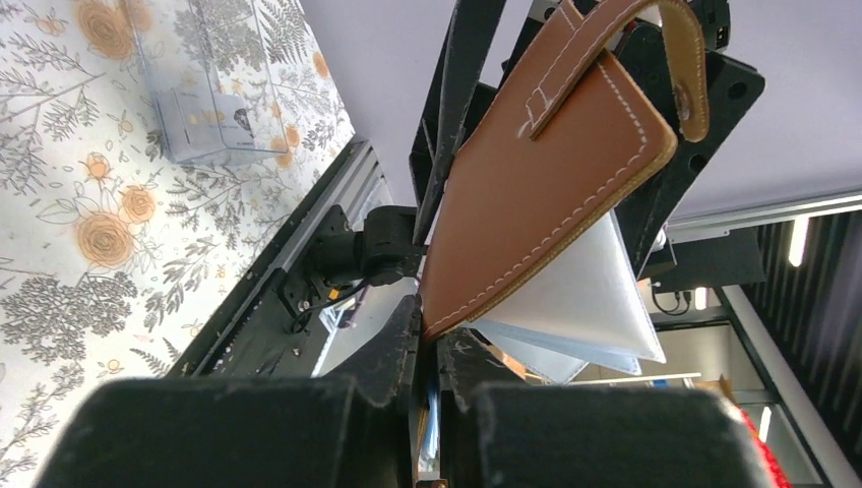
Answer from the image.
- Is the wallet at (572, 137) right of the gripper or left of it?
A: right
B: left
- A
